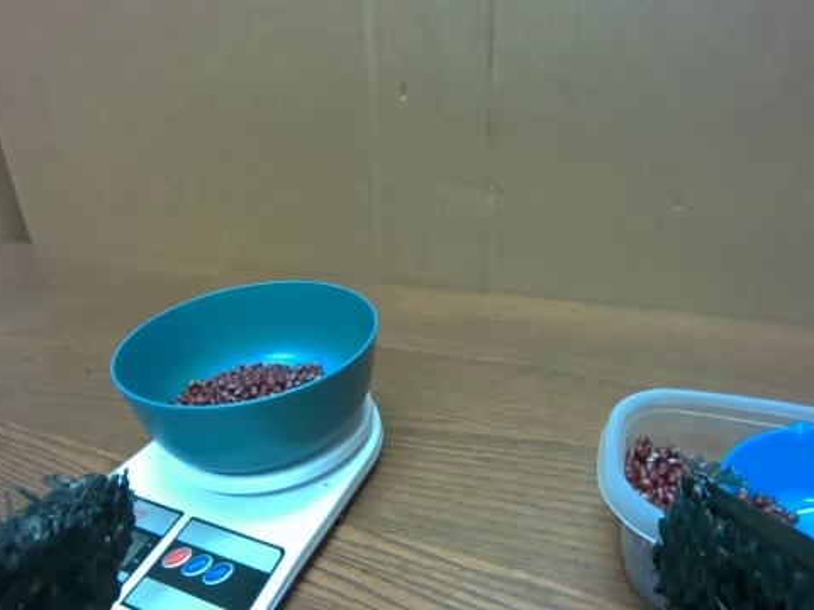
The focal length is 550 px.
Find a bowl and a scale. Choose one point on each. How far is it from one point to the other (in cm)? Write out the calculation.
Bowl: pixel (290, 322), depth ~ 43.4 cm
Scale: pixel (233, 531), depth ~ 31.1 cm
Difference across the image ~ 11.4 cm
Depth difference = 43.4 - 31.1 = 12.3 cm
Total distance = sqrt(difference across the image**2 + depth difference**2) = sqrt(11.4**2 + 12.3**2) = 16.8 cm
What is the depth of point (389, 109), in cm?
62.2
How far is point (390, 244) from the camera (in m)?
0.69
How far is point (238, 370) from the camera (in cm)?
41.7
